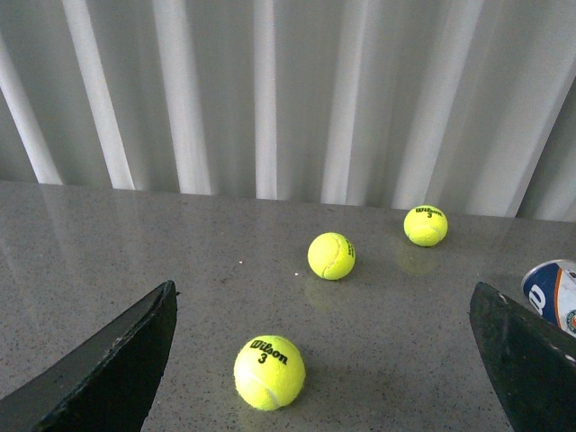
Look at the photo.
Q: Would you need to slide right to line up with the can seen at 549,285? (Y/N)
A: Y
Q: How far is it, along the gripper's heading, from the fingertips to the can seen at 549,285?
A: 25.2 cm
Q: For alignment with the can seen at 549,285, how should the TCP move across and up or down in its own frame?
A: 30.4 cm right, then 21.0 cm down
